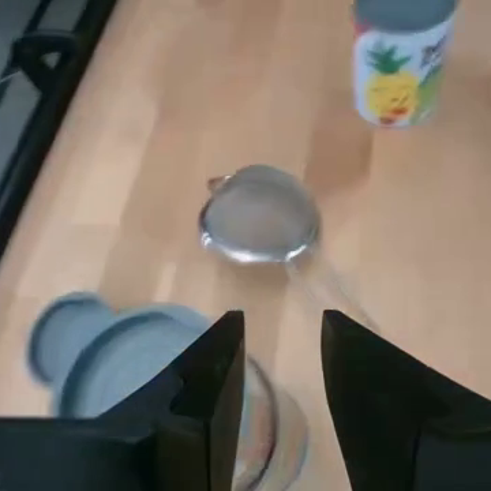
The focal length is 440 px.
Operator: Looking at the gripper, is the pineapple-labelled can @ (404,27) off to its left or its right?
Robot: Right, no doubt.
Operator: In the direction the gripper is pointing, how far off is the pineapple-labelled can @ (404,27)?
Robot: Around 202 mm to go.
